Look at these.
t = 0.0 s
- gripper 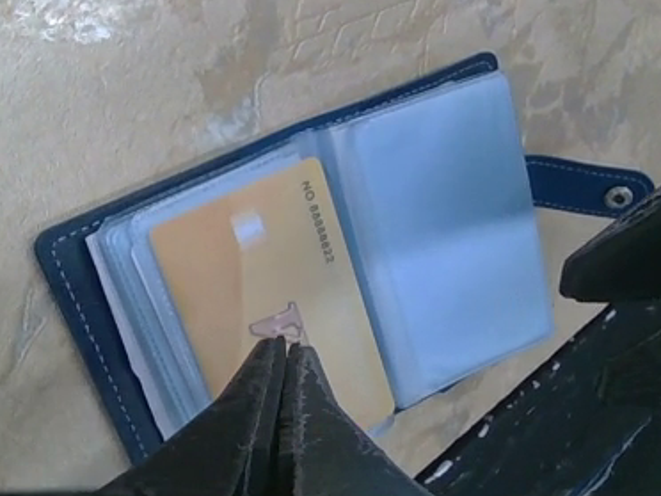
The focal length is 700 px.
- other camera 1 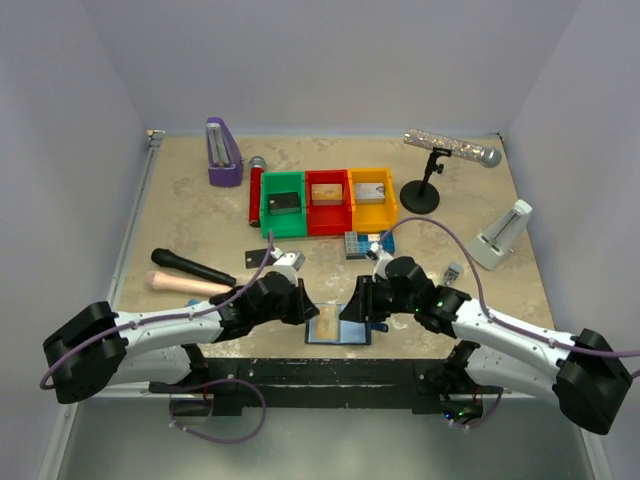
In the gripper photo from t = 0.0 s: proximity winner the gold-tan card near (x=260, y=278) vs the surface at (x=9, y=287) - The surface at (x=9, y=287)
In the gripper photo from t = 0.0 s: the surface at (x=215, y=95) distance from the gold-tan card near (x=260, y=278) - 51 millimetres
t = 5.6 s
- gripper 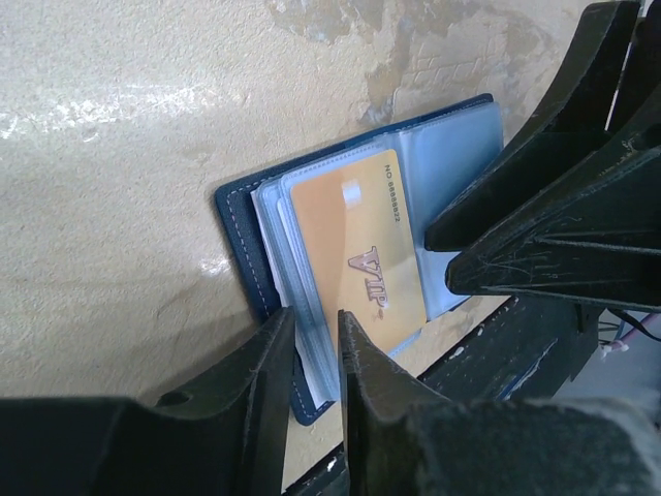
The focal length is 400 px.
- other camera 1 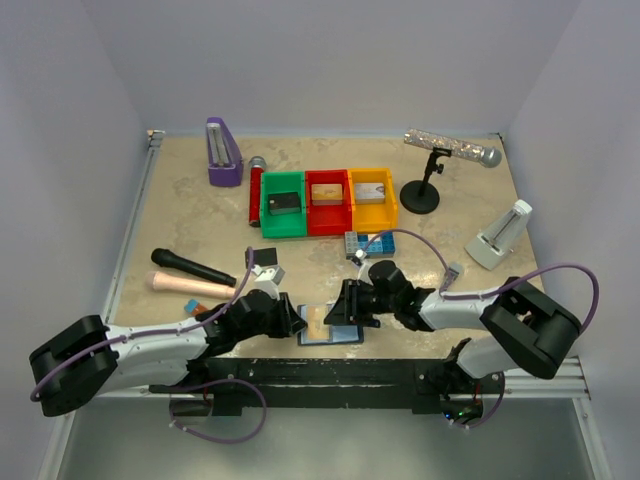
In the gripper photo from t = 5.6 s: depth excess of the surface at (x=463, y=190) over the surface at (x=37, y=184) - 97 millimetres
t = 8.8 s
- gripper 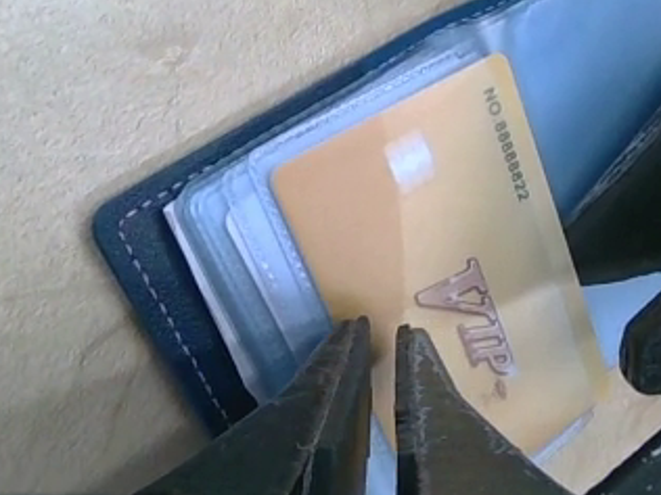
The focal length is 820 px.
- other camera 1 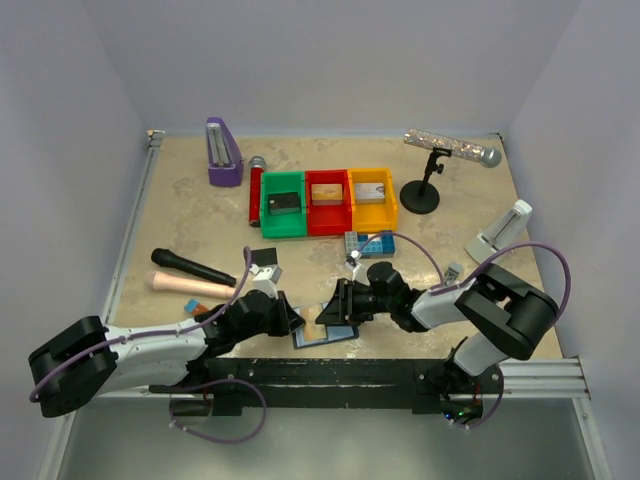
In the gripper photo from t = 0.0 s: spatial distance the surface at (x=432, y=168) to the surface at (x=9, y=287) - 121 millimetres
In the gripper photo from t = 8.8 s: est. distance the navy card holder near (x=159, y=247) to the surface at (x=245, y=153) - 21 millimetres
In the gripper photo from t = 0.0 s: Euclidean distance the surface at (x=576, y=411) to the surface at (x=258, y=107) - 196 millimetres
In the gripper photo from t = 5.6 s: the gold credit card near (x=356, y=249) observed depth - 162 millimetres
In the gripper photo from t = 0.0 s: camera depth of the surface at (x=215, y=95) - 187 millimetres
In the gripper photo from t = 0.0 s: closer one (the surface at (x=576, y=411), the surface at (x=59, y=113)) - The surface at (x=59, y=113)
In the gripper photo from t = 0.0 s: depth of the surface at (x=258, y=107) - 195 millimetres
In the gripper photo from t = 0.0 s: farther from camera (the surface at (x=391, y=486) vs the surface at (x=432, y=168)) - The surface at (x=432, y=168)
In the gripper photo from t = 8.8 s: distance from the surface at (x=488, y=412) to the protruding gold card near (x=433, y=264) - 36 millimetres
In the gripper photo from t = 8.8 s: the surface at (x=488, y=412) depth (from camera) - 170 millimetres
